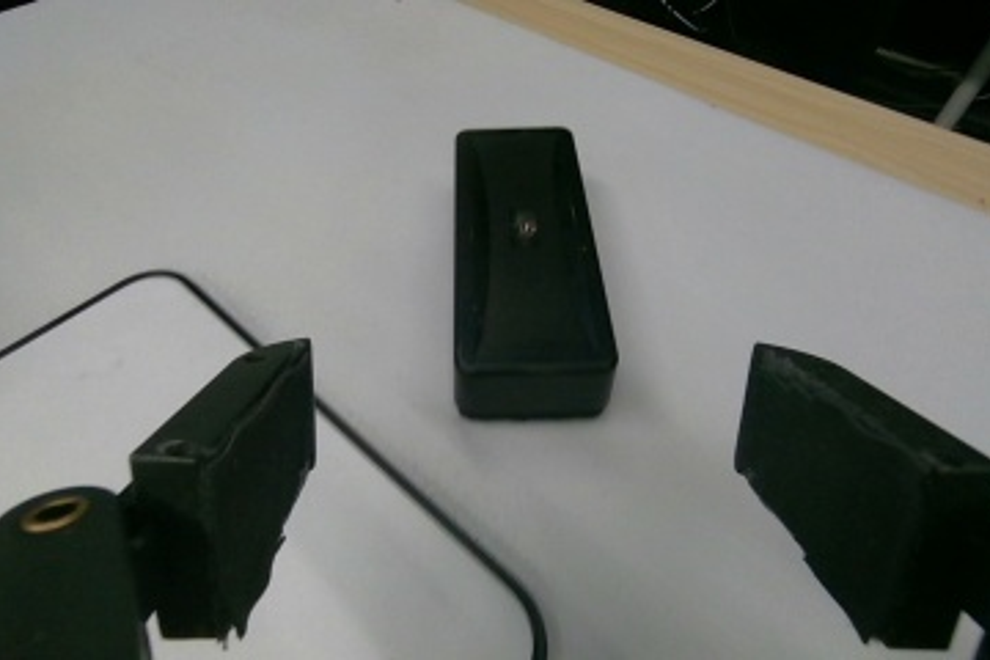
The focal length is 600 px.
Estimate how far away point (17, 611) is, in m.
0.05
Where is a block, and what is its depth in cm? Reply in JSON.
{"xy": [532, 276], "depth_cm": 20.1}
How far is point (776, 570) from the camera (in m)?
0.16
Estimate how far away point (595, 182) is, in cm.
27.2
